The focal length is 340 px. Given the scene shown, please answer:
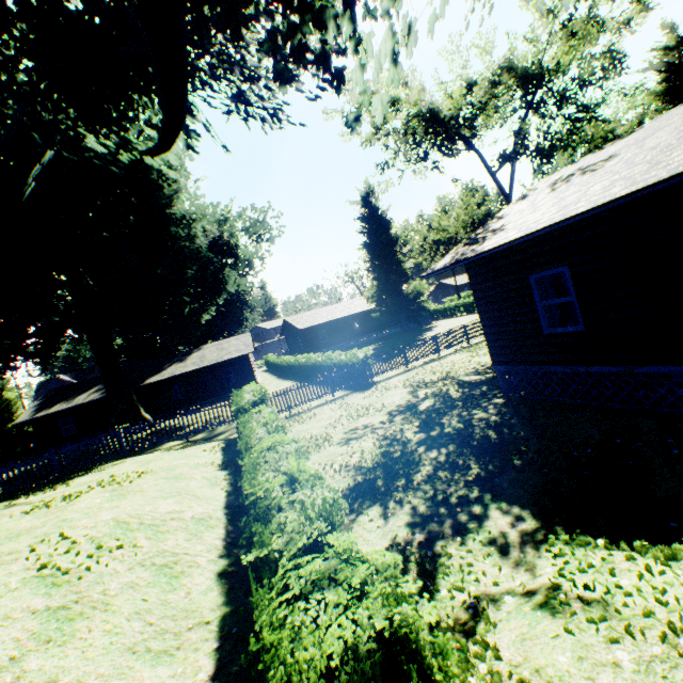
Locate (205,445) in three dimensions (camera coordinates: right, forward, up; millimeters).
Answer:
(-5880, 14758, -4497)

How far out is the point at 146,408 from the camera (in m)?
33.4

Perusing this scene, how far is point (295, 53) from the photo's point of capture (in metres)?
5.55

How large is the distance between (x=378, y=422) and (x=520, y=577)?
313 inches

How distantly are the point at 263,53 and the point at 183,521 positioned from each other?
955 centimetres

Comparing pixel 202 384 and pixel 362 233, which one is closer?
pixel 202 384

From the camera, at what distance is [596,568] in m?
3.62

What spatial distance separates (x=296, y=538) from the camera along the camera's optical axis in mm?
3658

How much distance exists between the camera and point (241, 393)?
1448 centimetres

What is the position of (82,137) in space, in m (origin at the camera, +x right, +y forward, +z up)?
(-17.09, 22.55, 13.49)

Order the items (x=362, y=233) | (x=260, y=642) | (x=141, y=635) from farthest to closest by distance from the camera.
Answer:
(x=362, y=233)
(x=141, y=635)
(x=260, y=642)

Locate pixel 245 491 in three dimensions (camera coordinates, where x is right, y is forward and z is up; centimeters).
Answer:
(-152, 543, -238)

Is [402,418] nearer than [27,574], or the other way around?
[27,574]

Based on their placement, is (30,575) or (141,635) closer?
(141,635)

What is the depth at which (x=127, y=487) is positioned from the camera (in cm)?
909

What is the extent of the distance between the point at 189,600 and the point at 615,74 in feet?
86.0

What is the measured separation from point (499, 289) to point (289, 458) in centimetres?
776

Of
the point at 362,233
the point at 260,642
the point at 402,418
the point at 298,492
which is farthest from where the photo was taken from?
the point at 362,233

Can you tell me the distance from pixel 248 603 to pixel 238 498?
3.88 m

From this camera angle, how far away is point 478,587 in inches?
174

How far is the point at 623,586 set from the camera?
3402mm

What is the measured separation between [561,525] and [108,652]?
6.41 meters

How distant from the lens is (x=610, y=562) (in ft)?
12.1
